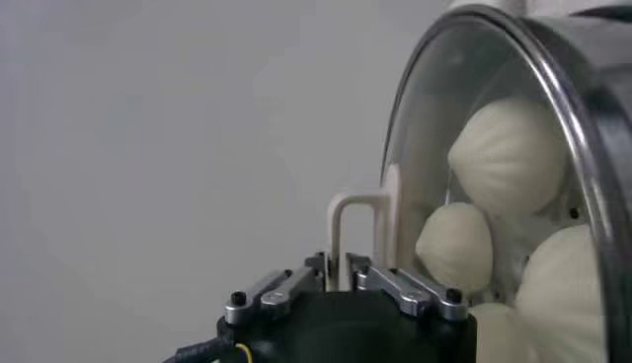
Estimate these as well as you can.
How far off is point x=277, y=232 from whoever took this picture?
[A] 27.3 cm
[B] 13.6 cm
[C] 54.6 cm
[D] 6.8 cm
[C] 54.6 cm
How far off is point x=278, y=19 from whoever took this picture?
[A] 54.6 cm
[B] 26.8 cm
[A] 54.6 cm
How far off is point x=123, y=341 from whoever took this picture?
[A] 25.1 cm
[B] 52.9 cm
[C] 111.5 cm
[B] 52.9 cm
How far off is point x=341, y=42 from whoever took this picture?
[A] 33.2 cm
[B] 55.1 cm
[B] 55.1 cm
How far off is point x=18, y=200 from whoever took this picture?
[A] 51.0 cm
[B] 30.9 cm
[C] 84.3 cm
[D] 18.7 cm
[A] 51.0 cm
